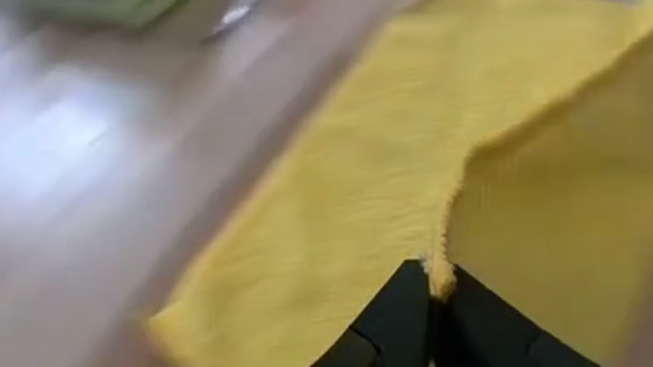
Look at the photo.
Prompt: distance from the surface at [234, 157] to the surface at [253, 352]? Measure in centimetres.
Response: 11.2 centimetres

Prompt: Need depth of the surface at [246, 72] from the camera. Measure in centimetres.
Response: 34.1 centimetres

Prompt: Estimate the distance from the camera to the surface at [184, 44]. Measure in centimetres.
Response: 37.1 centimetres

